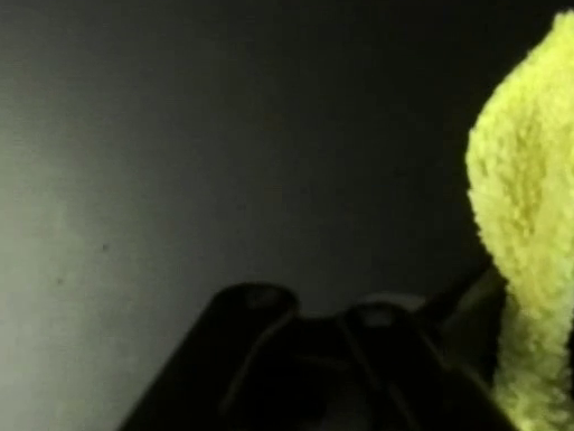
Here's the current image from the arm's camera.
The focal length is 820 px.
point <27, 307>/point <445, 128> closer to camera - point <445, 128>
which farther point <554, 373> or point <16, 133> - point <16, 133>
point <344, 120> distance from lens - 9 in
point <53, 76> distance from viewpoint - 9 in
point-to-point distance point <16, 133>–point <445, 128> - 5 in
